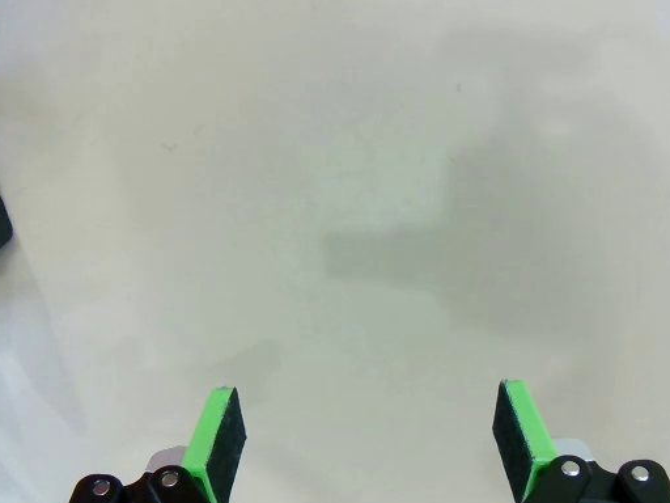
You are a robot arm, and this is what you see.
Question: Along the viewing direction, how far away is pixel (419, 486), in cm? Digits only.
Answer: 31.0

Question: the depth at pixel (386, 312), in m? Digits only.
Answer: 0.283

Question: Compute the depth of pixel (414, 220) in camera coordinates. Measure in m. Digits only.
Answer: 0.265

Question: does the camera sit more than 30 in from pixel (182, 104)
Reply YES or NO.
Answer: NO

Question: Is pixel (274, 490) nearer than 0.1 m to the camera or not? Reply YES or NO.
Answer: NO

